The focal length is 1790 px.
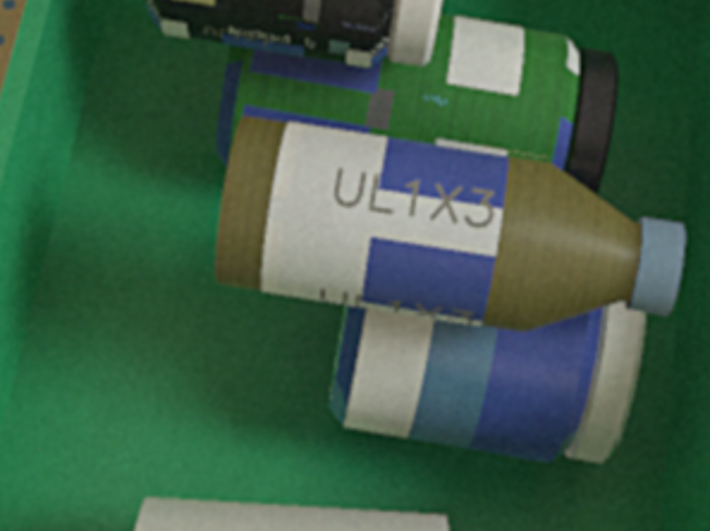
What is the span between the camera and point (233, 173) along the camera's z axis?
1.826ft

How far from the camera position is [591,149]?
2.149ft

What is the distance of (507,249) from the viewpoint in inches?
21.78

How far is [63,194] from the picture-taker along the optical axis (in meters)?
0.70

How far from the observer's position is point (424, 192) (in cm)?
55.6

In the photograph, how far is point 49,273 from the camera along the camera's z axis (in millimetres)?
681

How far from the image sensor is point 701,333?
650 mm
